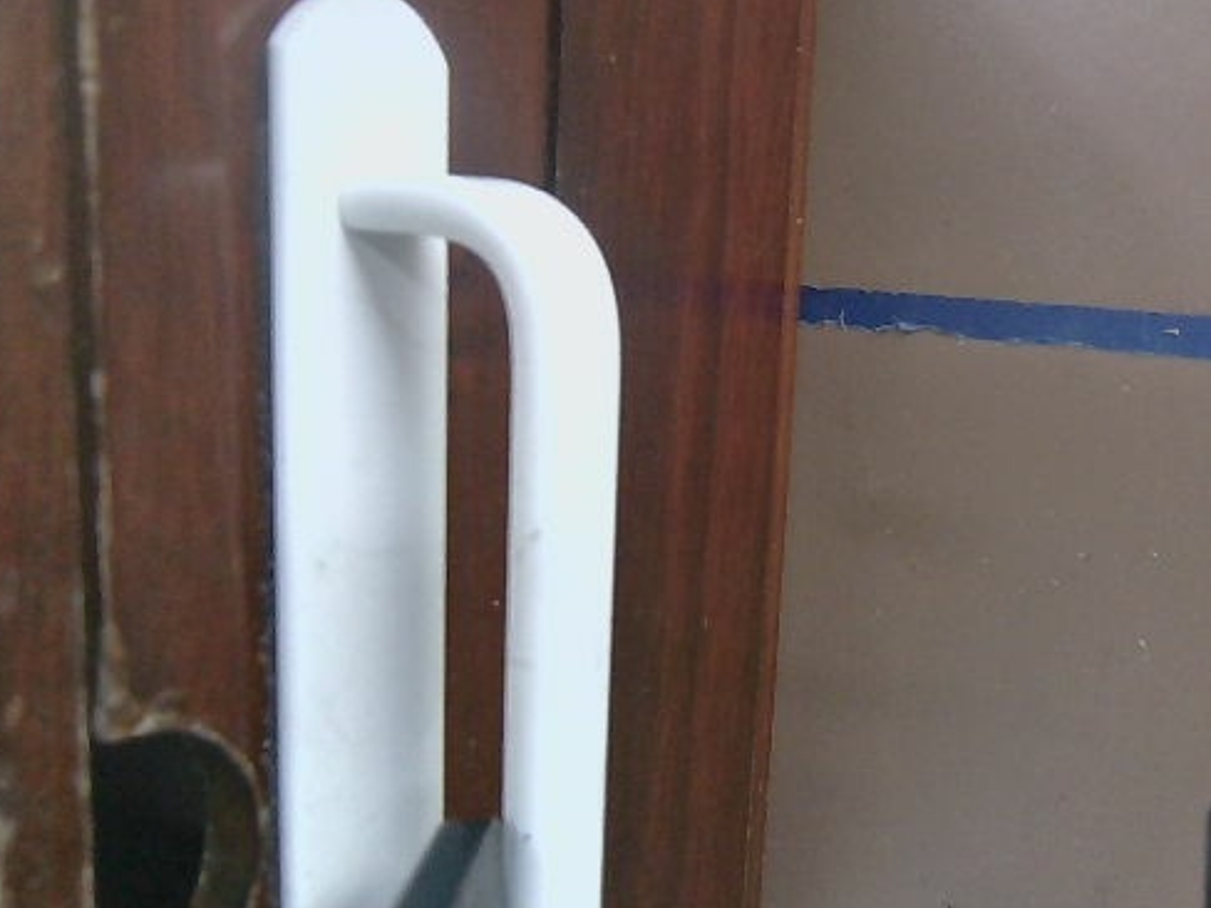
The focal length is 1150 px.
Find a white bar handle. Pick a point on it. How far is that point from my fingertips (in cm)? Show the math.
Where the fingertips would meet: at (848, 833), depth ~ 16.0 cm
White bar handle: at (356, 65), depth ~ 13.3 cm
Forward = object depth - fingertip depth = 13.3 - 16.0 = -2.7 cm
Right of the fingertips ~ -5.9 cm
Down from the fingertips ~ -9.9 cm
Distance = sqrt(forward**2 + right**2 + down**2) = sqrt((-2.7)**2 + (-5.9)**2 + (-9.9)**2) = 11.8 cm
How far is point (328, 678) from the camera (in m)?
0.140
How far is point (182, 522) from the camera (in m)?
0.124
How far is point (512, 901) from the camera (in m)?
0.148
